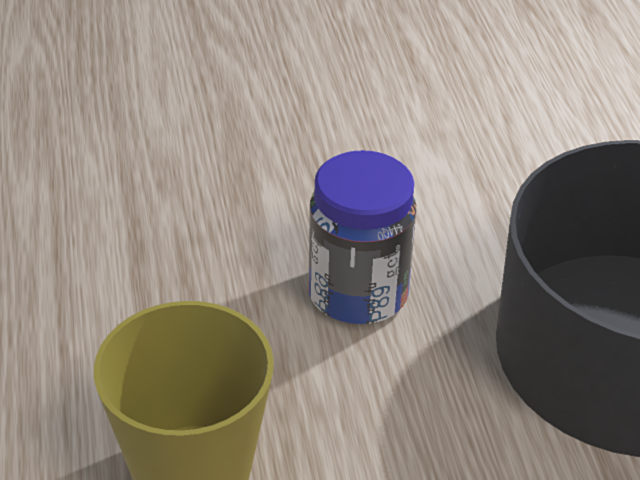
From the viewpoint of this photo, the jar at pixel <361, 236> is 73.7cm away.
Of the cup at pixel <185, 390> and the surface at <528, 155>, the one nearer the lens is the cup at pixel <185, 390>.
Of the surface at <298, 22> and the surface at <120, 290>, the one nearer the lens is the surface at <120, 290>.
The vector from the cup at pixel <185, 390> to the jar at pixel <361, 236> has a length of 13.3cm.
